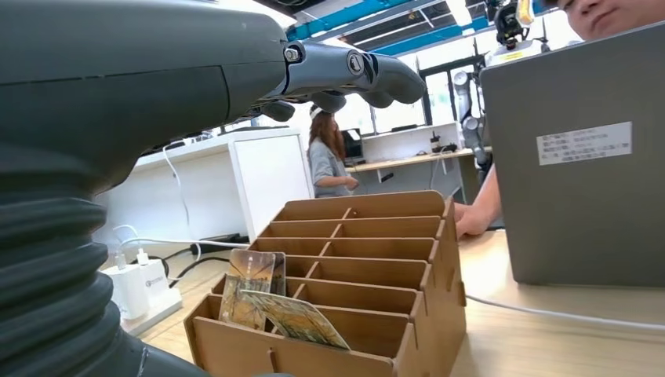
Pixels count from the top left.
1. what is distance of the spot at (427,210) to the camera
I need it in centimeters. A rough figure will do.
I'd estimate 32 centimeters.
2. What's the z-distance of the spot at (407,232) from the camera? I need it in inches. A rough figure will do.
12 inches.
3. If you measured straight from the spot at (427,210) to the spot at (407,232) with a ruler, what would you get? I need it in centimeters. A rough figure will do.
Roughly 3 centimeters.
